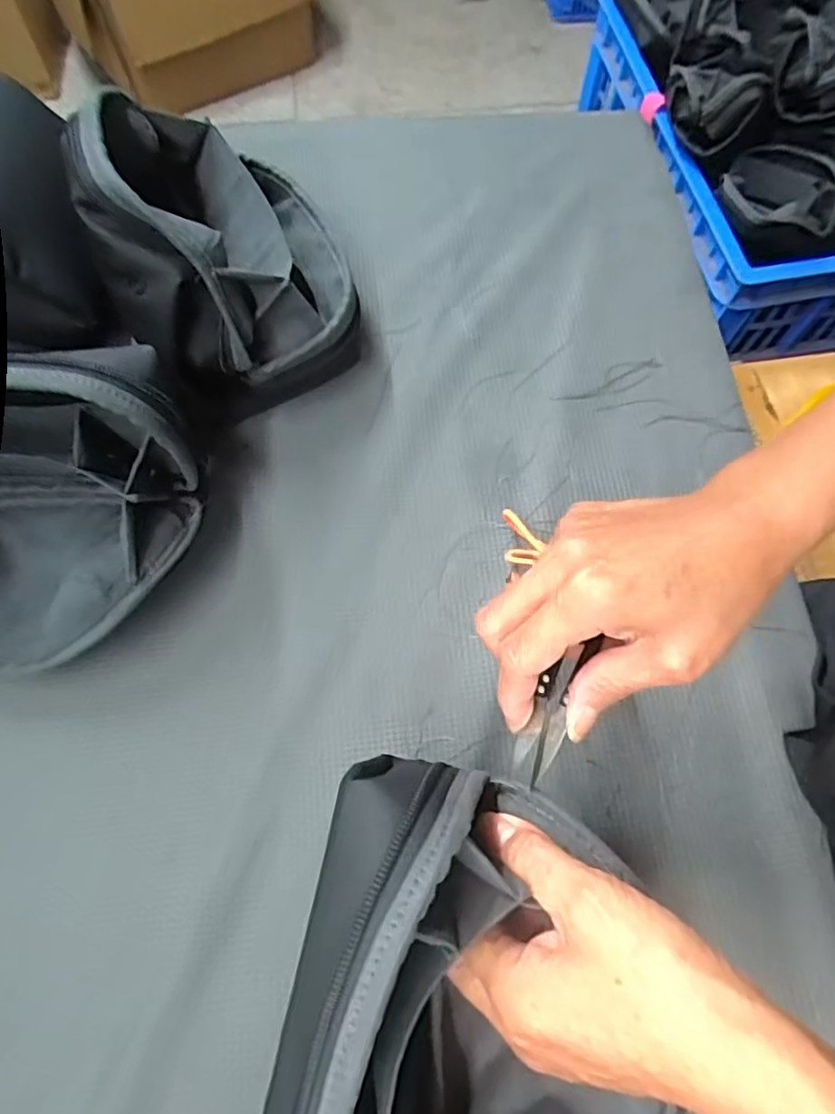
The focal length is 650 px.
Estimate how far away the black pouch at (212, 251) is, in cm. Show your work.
Opposite edges: (102, 89), (294, 396)
Physical size ≈ 20.7 cm
Size in pixels = √((294 - 102)² + (396 - 89)²) = 362 px
Depth = focal length × physical size / size in pixels = 650 × 20.7 / 362 = 37.2 cm
